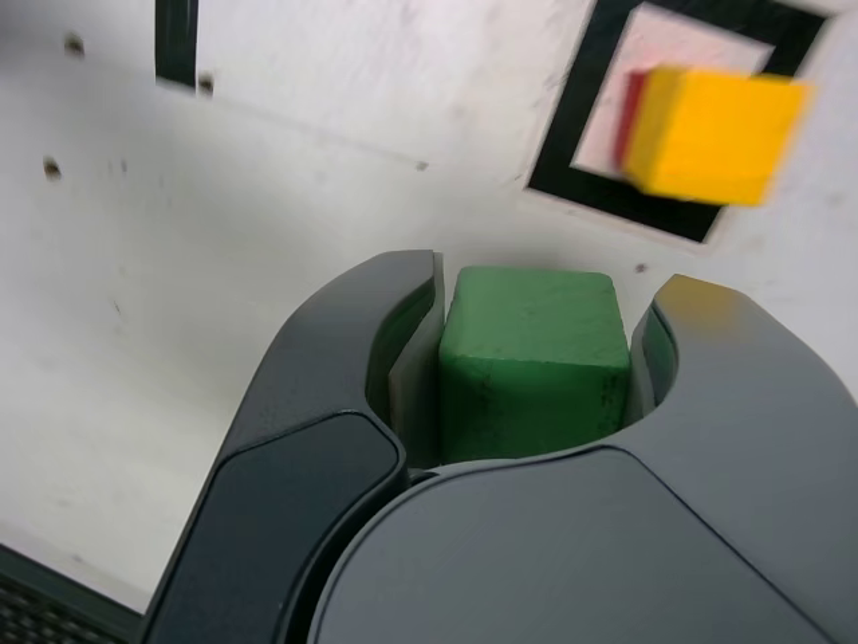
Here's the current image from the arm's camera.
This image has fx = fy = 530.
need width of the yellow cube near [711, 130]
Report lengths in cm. Looks like 6.0 centimeters.
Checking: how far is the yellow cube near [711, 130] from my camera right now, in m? 0.194 meters, roughly.
